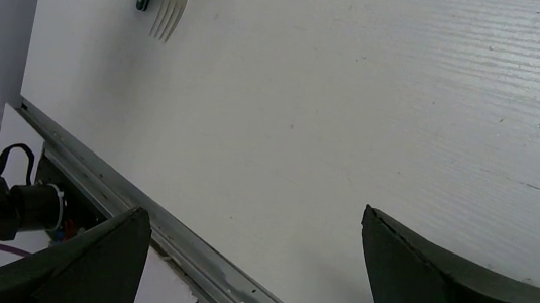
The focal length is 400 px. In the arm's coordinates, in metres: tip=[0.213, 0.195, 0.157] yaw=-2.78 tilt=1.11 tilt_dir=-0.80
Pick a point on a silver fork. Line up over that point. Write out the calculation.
Silver fork: pixel (175, 0)
Where the gripper would land: (400, 210)
Gap right in the picture ≈ -0.236 m
Gap up in the picture ≈ 0.218 m
Picture right, in the arm's axes = (cos(yaw), sin(yaw)) = (cos(-2.78), sin(-2.78)) = (-0.935, -0.354)
Picture up, in the arm's axes = (-sin(yaw), cos(yaw)) = (0.354, -0.935)
Move = gap right × picture right + gap up × picture up = -0.236 × (-0.935, -0.354) + 0.218 × (0.354, -0.935) = (0.298, -0.120) m
Goal = tip + move = (0.213, 0.195) + (0.298, -0.120) = (0.511, 0.075) m
Length of the move = √(0.298² + (-0.120)²) = 0.321 m
Lined up before moving (within 0.02 m)? 0.321 ≥ 0.02, so no
